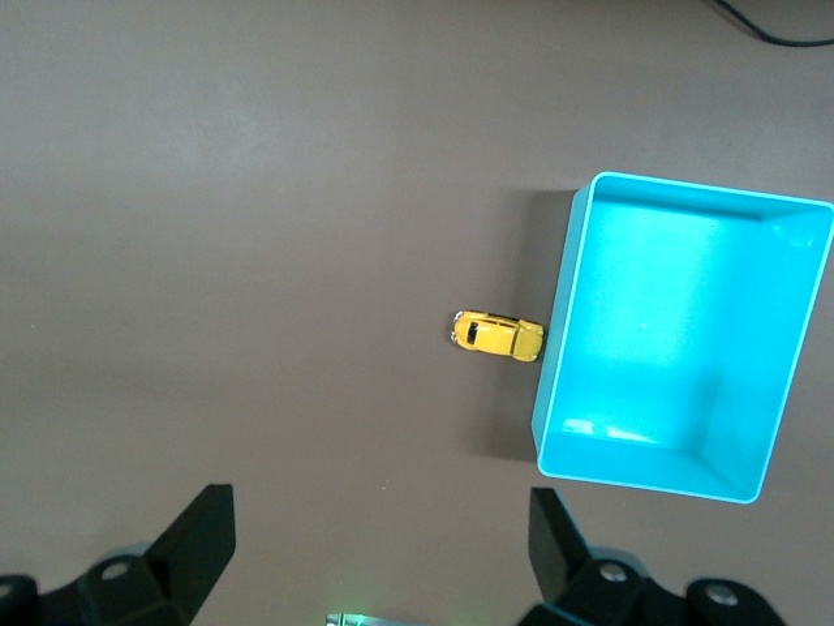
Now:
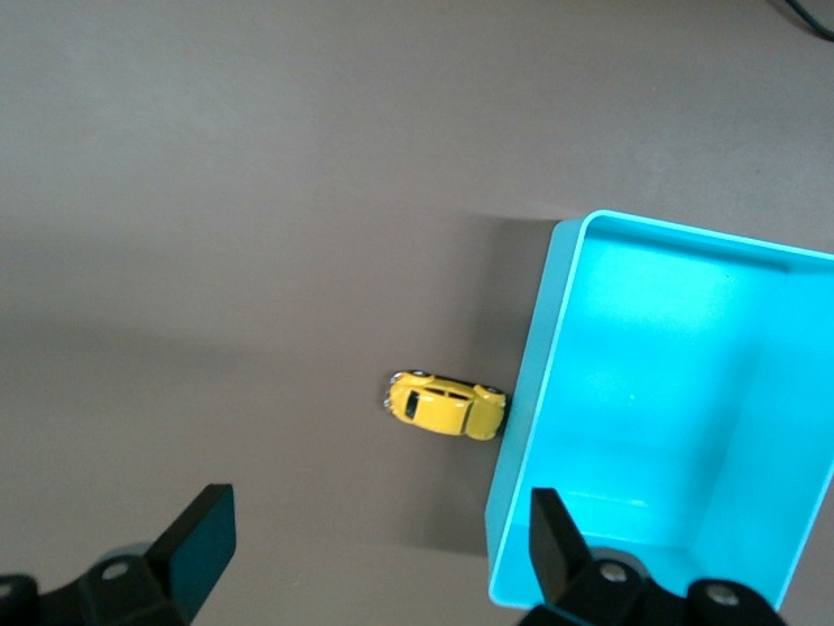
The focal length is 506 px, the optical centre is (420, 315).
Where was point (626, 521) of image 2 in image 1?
[645, 429]
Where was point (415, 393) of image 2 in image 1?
[474, 324]
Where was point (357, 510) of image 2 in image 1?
[430, 425]
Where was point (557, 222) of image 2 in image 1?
[575, 191]
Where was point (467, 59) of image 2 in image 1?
[503, 76]
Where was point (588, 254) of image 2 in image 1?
[598, 213]
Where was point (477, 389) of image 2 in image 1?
[521, 322]
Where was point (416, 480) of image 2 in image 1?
[475, 399]
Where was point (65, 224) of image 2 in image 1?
[217, 211]
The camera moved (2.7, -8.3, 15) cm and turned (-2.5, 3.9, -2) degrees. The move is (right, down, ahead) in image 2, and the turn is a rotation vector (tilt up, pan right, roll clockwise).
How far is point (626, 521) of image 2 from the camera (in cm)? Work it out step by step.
Match in image 1: (645, 429)
Lens distortion: small
Corrected for the turn = (645, 429) rotated by (2.5, -3.9, 2) degrees = (600, 410)
Disparity in y = 410 - 521 = -111 px
Pixels from centre = 410 - 315 = 95 px
Depth = (focal length * move down - pixels from centre * move ahead) / disparity = (506 * (-8.3) - 95 * 15) / (-111) = (-4199.8 - 1425) / (-111) = -5624.8 / (-111) = 50.7 cm
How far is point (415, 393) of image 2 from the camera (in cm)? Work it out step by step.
Match in image 1: (474, 324)
Lens distortion: small
Corrected for the turn = (474, 324) rotated by (2.5, -3.9, 2) degrees = (439, 303)
Disparity in y = 303 - 393 = -90 px
Pixels from centre = 303 - 315 = -12 px
Depth = (focal length * move down - pixels from centre * move ahead) / disparity = (506 * (-8.3) - (-12) * 15) / (-90) = (-4199.8 - (-180)) / (-90) = -4019.8 / (-90) = 44.7 cm
